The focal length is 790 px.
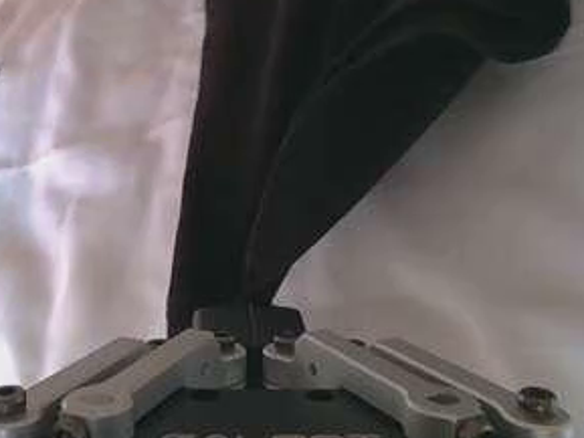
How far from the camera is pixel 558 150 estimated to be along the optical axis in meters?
0.28

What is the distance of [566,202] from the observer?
0.27 m

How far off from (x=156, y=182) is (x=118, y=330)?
7.4 cm

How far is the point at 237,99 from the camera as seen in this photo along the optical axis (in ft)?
1.10

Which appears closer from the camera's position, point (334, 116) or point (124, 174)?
point (334, 116)

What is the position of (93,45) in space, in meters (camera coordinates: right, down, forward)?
(-0.118, -0.103, 0.454)

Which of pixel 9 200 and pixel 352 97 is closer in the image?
pixel 352 97

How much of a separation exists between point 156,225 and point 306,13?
11.4 centimetres

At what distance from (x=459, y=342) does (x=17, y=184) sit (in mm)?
253

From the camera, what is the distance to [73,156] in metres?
0.40

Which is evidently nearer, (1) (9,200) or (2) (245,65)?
(2) (245,65)

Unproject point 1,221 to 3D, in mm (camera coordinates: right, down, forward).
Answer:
(-149, 1, 395)

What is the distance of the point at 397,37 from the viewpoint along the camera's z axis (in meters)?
0.28

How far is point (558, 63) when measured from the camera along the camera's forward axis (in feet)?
0.99

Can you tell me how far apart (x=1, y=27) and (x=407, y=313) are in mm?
386

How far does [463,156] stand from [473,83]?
0.118 feet

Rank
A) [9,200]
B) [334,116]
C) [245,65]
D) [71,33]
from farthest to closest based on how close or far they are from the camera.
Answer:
[71,33], [9,200], [245,65], [334,116]

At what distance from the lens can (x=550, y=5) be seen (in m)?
0.28

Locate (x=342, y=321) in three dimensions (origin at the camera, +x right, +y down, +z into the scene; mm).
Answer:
(16, 34, 276)

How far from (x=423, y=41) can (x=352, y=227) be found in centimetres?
7.1

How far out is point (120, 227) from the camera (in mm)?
351

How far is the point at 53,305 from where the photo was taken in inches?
13.56

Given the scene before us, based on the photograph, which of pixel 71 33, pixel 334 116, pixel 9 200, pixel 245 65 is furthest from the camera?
pixel 71 33
